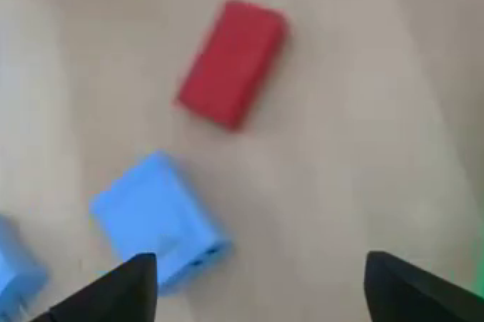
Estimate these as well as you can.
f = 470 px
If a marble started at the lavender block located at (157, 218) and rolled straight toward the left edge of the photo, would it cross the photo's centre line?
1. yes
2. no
2. no
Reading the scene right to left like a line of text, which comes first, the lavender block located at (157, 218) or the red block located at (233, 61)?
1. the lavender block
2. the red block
2. the red block
